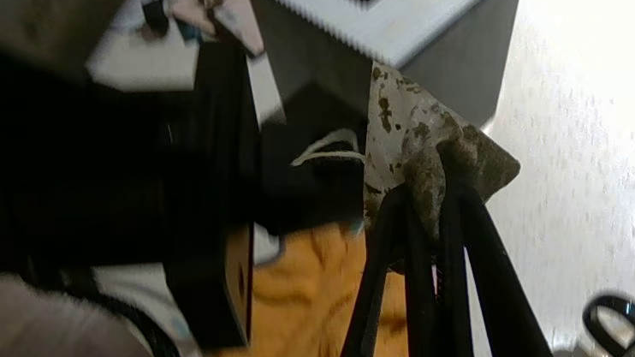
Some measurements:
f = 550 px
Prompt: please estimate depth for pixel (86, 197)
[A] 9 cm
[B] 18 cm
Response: B

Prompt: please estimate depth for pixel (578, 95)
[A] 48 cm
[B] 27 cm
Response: A

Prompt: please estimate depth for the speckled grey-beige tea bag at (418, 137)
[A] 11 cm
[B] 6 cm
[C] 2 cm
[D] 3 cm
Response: A

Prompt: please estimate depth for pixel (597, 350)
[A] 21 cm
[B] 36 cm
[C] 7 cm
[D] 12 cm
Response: B

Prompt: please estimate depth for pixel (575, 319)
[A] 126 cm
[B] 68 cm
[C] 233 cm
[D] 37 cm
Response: D

